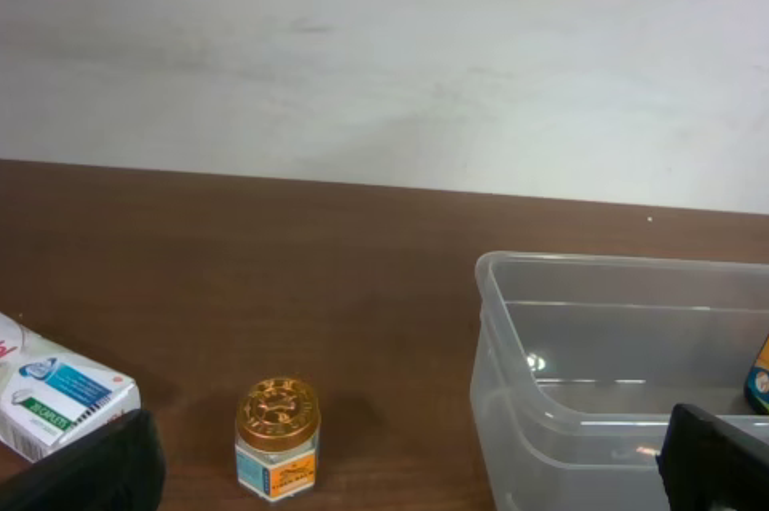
**Question:** Rotate the picture 90 degrees anticlockwise: which edge, bottom or top, is the container at column 619, row 337 now closer to?
**Answer:** Top.

**Question:** To slide the box at column 40, row 395 away from the centre of the photo, which side of it should you push on, left or right?
**Answer:** Right.

**Question:** Where should a robot be, left or right of the box at column 40, row 395, to pull it away from the side edge of the picture it's nearest?
**Answer:** Right.

**Question:** Starting from the middle of the photo, should the arm slide right or left to touch the container at column 619, row 337?
**Answer:** Right.

